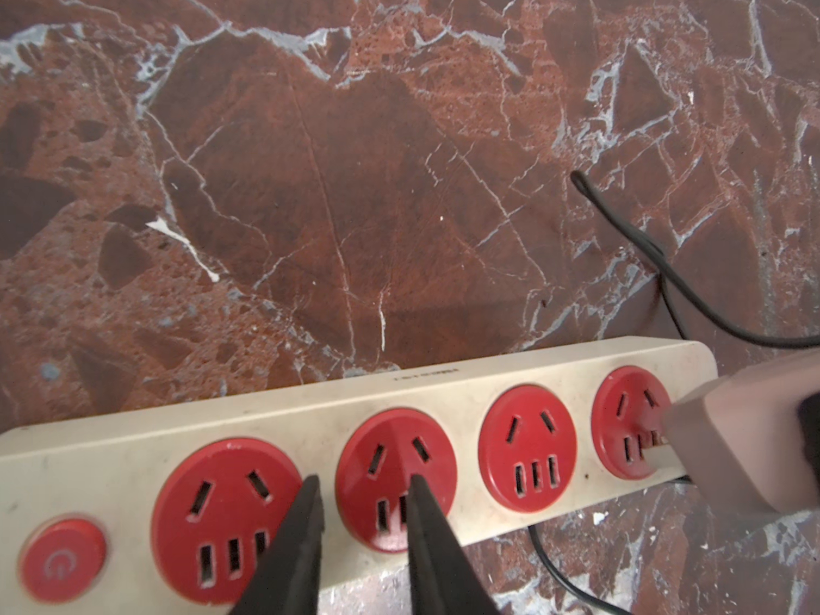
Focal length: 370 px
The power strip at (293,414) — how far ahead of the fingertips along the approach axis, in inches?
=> 0.4 in.
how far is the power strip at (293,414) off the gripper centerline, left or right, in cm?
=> Left: 1.8 cm.
